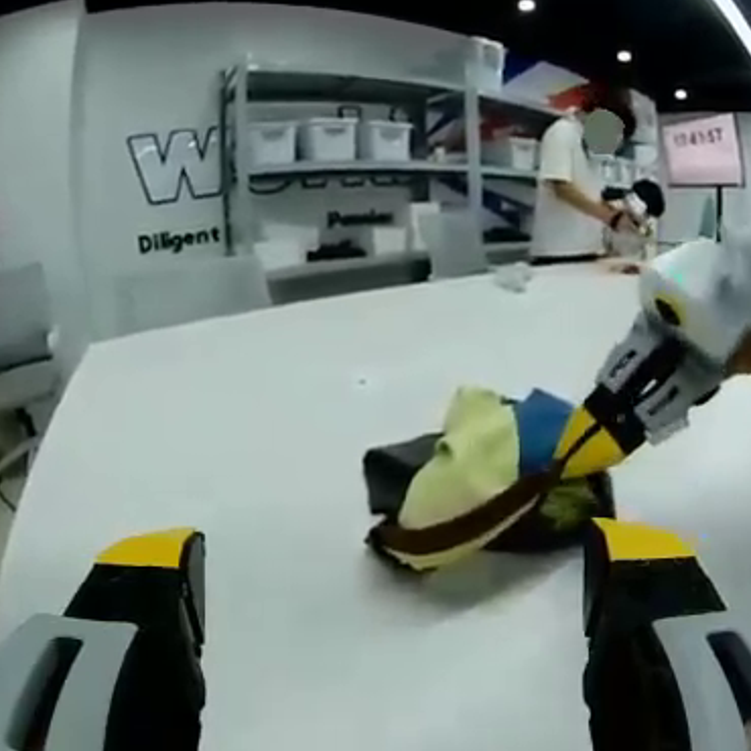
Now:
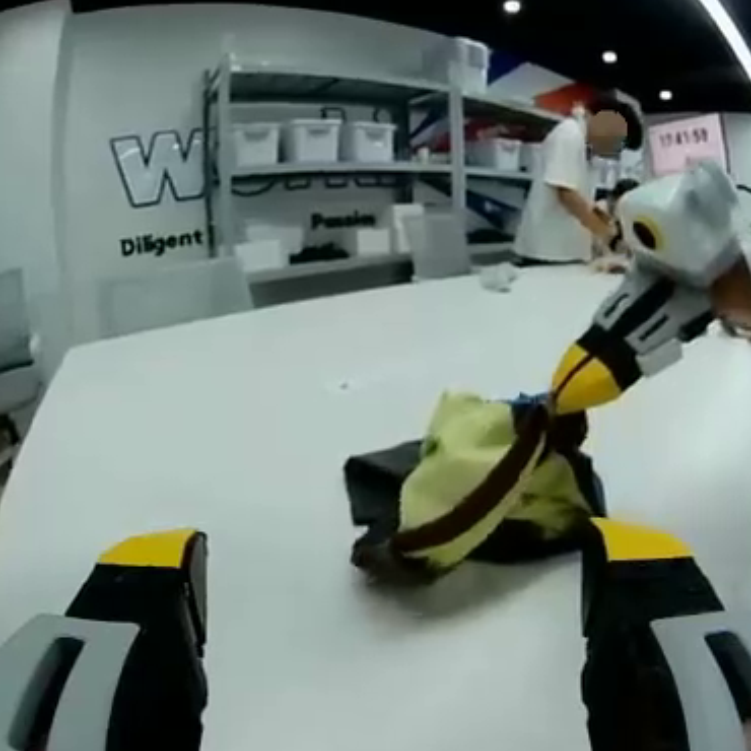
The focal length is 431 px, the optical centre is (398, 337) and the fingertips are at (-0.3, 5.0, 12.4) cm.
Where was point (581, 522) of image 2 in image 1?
[588, 518]
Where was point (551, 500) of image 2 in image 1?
[560, 495]
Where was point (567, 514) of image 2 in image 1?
[576, 507]
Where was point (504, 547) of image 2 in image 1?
[515, 538]
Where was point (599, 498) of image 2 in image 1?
[608, 495]
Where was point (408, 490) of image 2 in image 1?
[419, 486]
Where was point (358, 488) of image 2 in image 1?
[376, 478]
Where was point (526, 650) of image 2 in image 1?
[535, 641]
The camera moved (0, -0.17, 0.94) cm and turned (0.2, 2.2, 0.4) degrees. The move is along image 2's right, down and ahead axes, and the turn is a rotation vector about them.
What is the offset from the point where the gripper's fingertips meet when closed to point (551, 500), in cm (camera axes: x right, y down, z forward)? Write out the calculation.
Same point in image 1: (560, 495)
Lens distortion: too large to triangulate
Estimated depth ≈ 28.9 cm
Right of the camera ≈ 11.3 cm
Down from the camera ≈ 12.1 cm
Offset = (right, down, depth) - fingertips = (11.3, 12.1, 28.9) - (-0.3, 5.0, 12.4) = (11.6, 7.1, 16.5) cm
Between the fingers? no
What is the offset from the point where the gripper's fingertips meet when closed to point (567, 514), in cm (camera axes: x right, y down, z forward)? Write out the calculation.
Same point in image 1: (576, 507)
Lens distortion: too large to triangulate
Estimated depth ≈ 29.0 cm
Right of the camera ≈ 12.8 cm
Down from the camera ≈ 13.5 cm
Offset = (right, down, depth) - fingertips = (12.8, 13.5, 29.0) - (-0.3, 5.0, 12.4) = (13.1, 8.5, 16.6) cm
Between the fingers? no
